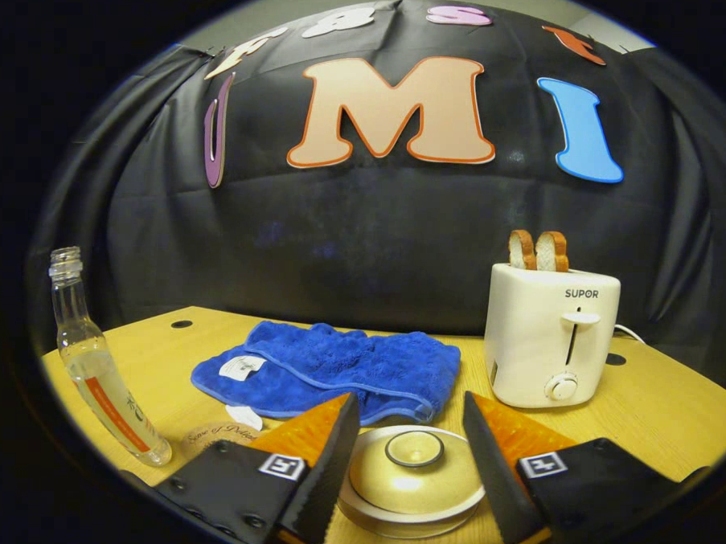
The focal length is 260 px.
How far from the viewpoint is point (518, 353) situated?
0.689 ft

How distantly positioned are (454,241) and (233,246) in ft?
1.56

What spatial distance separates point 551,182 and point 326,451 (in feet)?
1.68

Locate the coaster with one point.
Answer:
(218, 435)

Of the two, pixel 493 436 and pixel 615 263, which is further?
pixel 615 263

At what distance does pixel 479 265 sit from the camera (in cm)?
41.3

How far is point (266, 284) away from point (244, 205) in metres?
0.20

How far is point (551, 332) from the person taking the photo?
0.609ft

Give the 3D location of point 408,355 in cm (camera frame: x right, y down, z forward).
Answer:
(5.4, 11.9, 30.1)

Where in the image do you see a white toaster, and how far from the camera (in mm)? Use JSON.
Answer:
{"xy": [551, 335], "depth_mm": 186}

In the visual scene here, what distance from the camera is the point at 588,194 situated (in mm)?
317

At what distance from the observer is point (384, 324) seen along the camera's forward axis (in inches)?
19.58

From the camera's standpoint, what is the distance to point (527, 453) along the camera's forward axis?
0.173 ft

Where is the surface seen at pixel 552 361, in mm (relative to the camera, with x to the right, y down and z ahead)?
(181, 99, 184)

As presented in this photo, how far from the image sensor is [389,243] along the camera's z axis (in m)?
0.45

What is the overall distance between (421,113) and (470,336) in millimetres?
498

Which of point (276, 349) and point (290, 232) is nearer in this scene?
point (276, 349)

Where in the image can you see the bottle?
(101,374)

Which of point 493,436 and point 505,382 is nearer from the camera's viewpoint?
point 493,436

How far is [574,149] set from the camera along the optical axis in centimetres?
30.9

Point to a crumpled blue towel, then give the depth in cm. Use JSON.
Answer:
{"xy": [333, 368], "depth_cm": 29.5}
